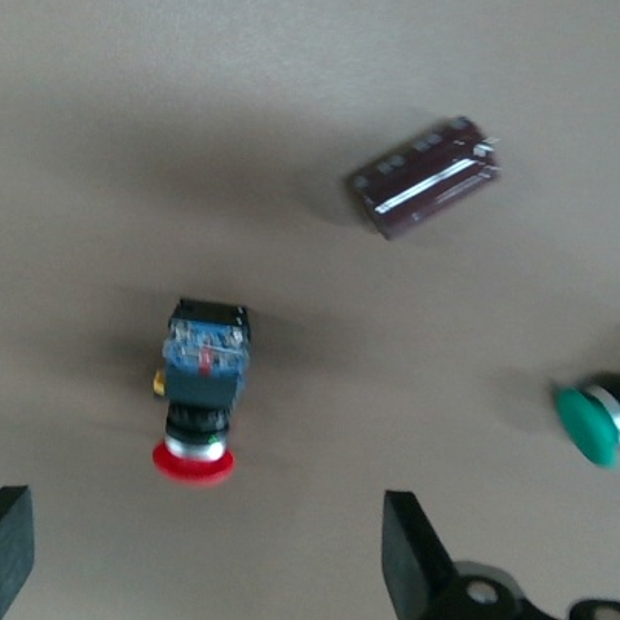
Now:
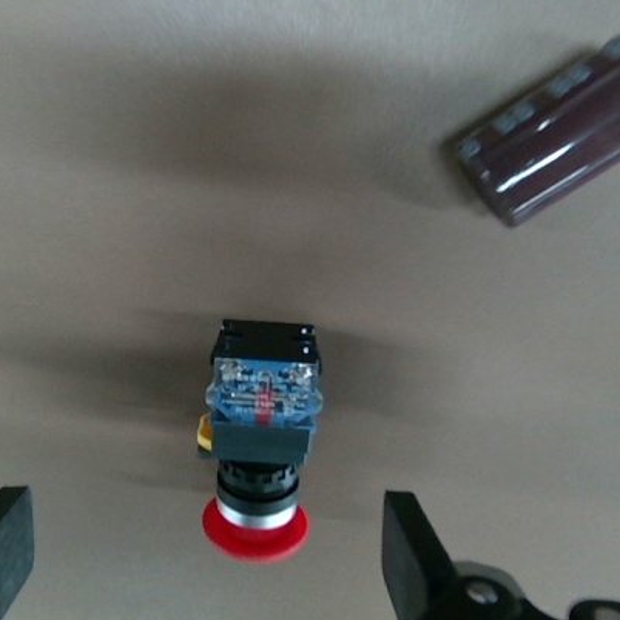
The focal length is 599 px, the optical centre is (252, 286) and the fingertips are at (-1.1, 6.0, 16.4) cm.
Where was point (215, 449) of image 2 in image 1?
[166, 393]
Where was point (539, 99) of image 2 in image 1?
[408, 153]
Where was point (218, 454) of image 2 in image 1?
[169, 396]
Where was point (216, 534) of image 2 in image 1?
[163, 464]
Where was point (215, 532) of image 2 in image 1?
[162, 463]
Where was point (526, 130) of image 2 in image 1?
[399, 174]
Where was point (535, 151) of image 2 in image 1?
[405, 190]
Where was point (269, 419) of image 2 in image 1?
[209, 372]
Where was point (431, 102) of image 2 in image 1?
[338, 149]
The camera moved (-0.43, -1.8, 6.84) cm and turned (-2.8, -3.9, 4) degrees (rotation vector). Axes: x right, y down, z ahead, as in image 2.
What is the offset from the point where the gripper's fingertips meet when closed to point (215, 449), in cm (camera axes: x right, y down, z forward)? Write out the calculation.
In image 1: (166, 393)
Lens distortion: small
Corrected for the turn = (166, 393) rotated by (2.8, 3.9, -4) degrees = (214, 367)
Shift in y = 367 - 449 = -82 px
Pixels from centre = 367 - 286 = 81 px
Depth = (focal length · move down - pixels from centre · move ahead) / shift = (599 · (-1.8) - 81 · 6.84) / (-82) = (-1078.2 - 554.04) / (-82) = -1632.24 / (-82) = 19.9 cm
Right of the camera = (x - centre x) · depth / focal length = (215 - 252) · 19.9 / 599 = -1.2 cm
Down from the camera = (y - centre y) · depth / focal length = (449 - 286) · 19.9 / 599 = 5.4 cm
Offset = (right, down, depth) - fingertips = (-1.2, 5.4, 19.9) - (-1.1, 6.0, 16.4) = (-0.1, -0.6, 3.5) cm
Is that point where the fingertips would close? no
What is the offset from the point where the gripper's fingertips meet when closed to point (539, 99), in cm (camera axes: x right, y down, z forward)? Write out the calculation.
In image 1: (408, 153)
Lens distortion: small
Corrected for the turn = (408, 153) rotated by (2.8, 3.9, -4) degrees = (444, 107)
Shift in x = 444 - 539 = -95 px
Pixels from centre = 444 - 252 = 192 px
Depth = (focal length · move right - pixels from centre · move ahead) / shift = (599 · (-0.43) - 192 · 6.84) / (-95) = (-257.57 - 1313.28) / (-95) = -1570.85 / (-95) = 16.5 cm
Right of the camera = (x - centre x) · depth / focal length = (539 - 252) · 16.5 / 599 = 7.9 cm
Down from the camera = (y - centre y) · depth / focal length = (99 - 286) · 16.5 / 599 = -5.2 cm
Offset = (right, down, depth) - fingertips = (7.9, -5.2, 16.5) - (-1.1, 6.0, 16.4) = (9.0, -11.2, 0.1) cm
Is that point where the fingertips would close? no
